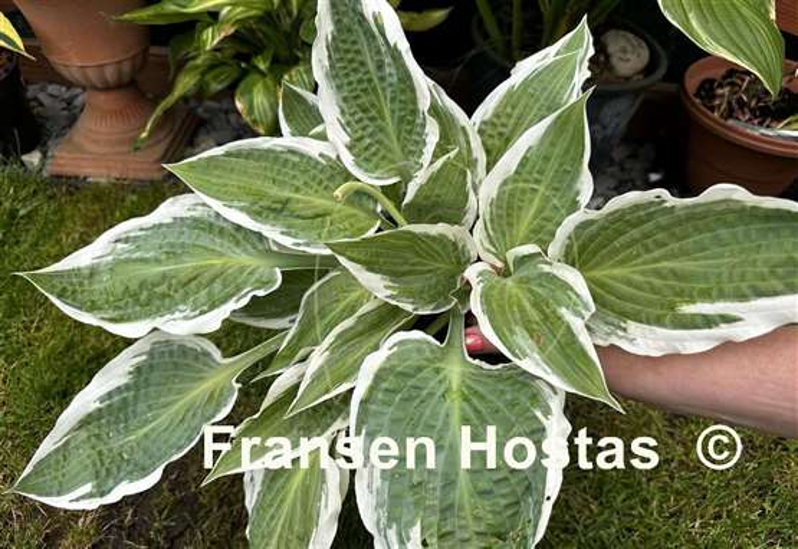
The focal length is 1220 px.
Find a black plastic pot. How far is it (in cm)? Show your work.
Location: (601, 99)
Endpoints: (473, 66), (640, 101)
Apparent size = √((640 − 473)² + (101 − 66)²) = 171 px
True size ≈ 21.9 cm
Depth = focal length × true size ÷ apparent size = 1220 × 21.9 ÷ 171 = 156.2 cm
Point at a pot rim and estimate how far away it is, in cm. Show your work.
Location: (598, 85)
Endpoints: (476, 43), (666, 68)
Apparent size = √((666 − 476)² + (68 − 43)²) = 192 px
True size ≈ 25.1 cm
Depth = focal length × true size ÷ apparent size = 1220 × 25.1 ÷ 192 = 159.5 cm
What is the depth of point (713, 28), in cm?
121.0
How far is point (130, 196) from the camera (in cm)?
162.2
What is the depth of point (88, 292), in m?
1.12
